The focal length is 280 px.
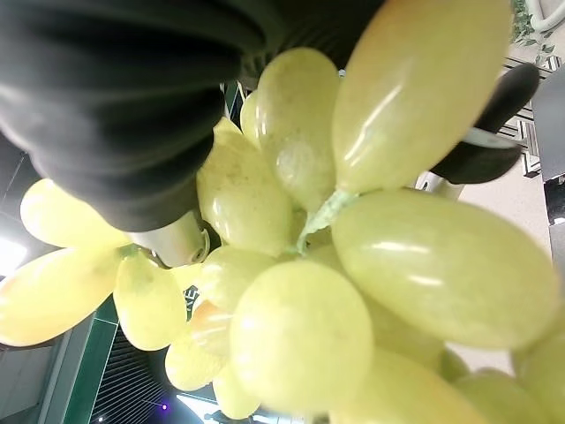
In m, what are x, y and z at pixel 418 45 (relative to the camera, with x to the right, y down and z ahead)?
(0.029, -0.035, 0.055)

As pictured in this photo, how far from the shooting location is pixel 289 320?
61 mm

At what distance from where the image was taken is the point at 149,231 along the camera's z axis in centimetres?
8.9

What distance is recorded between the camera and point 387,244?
0.215 ft

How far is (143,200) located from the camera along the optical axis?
2.90 inches

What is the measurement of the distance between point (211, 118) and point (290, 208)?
3.5 centimetres

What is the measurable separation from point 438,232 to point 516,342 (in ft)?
0.10

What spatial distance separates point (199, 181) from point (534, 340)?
0.09m

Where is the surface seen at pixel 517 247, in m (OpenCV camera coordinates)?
(0.054, 0.005, 0.061)

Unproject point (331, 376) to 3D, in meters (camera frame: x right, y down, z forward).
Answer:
(0.013, 0.031, 0.058)

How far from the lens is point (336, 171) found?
7.3cm

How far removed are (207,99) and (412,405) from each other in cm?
8.4

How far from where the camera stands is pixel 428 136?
0.06 m

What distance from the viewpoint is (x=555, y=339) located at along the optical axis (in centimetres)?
6.4

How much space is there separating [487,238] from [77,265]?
0.14 meters

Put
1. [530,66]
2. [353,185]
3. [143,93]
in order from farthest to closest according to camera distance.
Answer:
[530,66]
[353,185]
[143,93]

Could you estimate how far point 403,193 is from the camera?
71 millimetres

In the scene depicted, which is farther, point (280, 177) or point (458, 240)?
point (280, 177)

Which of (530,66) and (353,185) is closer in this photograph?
(353,185)

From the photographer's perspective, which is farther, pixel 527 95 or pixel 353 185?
pixel 527 95

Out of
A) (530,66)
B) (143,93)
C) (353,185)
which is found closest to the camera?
(143,93)

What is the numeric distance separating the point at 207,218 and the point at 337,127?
4.7 centimetres

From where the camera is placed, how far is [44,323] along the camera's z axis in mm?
108
